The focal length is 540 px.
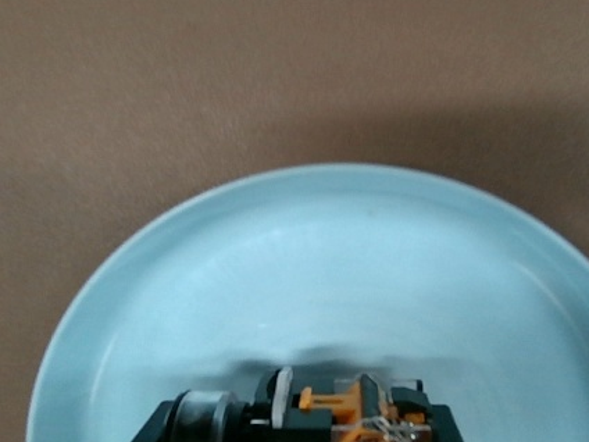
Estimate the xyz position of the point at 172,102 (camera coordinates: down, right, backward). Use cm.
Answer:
(-3.5, -3.5, -16.2)

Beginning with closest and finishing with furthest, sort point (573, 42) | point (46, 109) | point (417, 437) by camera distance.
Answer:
point (417, 437), point (573, 42), point (46, 109)

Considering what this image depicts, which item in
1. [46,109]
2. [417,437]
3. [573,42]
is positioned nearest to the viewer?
[417,437]

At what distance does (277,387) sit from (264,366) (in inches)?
0.90

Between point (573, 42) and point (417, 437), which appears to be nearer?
point (417, 437)

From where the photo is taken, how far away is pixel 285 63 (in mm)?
157

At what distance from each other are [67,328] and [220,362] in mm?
44

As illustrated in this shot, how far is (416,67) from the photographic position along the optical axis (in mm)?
152

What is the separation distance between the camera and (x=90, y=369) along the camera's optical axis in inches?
6.39

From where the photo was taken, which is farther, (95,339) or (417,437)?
(95,339)

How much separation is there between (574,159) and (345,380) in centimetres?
9.1

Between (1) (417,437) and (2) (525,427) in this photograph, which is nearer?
(1) (417,437)

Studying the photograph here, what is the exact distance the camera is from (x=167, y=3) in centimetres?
15.9

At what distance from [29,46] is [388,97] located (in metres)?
0.106

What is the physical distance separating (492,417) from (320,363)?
54 mm

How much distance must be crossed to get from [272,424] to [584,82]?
12.5 cm

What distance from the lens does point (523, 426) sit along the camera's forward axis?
0.153 metres

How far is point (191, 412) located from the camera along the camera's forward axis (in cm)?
13.4

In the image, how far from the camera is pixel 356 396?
135 mm

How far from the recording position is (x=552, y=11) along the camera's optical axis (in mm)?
146

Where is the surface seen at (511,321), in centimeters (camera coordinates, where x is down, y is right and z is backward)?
(2.9, 6.2, -14.9)

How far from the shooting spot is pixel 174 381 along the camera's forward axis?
0.166 metres

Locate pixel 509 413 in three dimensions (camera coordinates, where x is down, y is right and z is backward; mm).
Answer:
(57, 64, -154)
